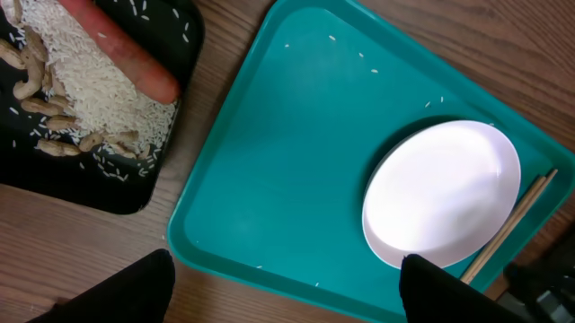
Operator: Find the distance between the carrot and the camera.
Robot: It's 216 millimetres away.
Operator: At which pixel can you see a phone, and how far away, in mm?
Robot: I can't spot any phone.
